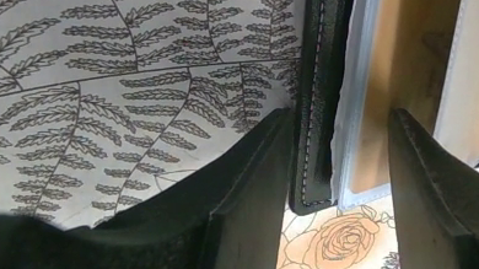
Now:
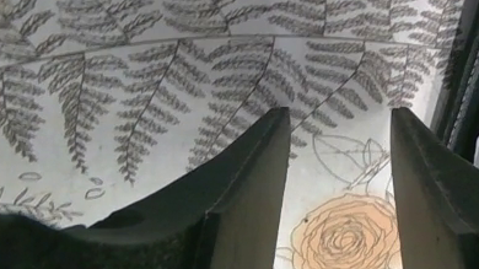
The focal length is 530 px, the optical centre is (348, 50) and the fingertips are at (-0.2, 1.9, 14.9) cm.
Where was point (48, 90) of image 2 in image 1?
out of view
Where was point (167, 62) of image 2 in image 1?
out of view
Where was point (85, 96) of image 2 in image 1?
out of view
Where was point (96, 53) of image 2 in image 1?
out of view
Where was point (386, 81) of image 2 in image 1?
[224, 104]
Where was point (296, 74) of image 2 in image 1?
[117, 116]
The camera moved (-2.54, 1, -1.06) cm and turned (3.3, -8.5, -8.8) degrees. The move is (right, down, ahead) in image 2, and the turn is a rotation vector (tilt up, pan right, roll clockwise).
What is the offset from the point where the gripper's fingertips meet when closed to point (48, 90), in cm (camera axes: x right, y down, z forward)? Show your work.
Match in image 1: out of view, so can't triangulate
Depth by eye ≈ 13.2 cm
Right of the camera = (x - centre x) · depth / focal length = (48 - 348) · 13.2 / 530 = -7.5 cm
Down from the camera = (y - centre y) · depth / focal length = (90 - 50) · 13.2 / 530 = 1.0 cm
Offset = (right, down, depth) - fingertips = (-7.5, 1.0, 13.2) - (-0.2, 1.9, 14.9) = (-7.3, -0.9, -1.7) cm
Is that point where the fingertips would close? no
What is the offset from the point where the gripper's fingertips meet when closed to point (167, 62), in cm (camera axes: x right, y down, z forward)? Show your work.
Match in image 1: out of view, so can't triangulate
Depth by eye ≈ 13.6 cm
Right of the camera = (x - centre x) · depth / focal length = (167 - 348) · 13.6 / 530 = -4.6 cm
Down from the camera = (y - centre y) · depth / focal length = (62 - 50) · 13.6 / 530 = 0.3 cm
Offset = (right, down, depth) - fingertips = (-4.6, 0.3, 13.6) - (-0.2, 1.9, 14.9) = (-4.4, -1.6, -1.3) cm
Is that point where the fingertips would close? no
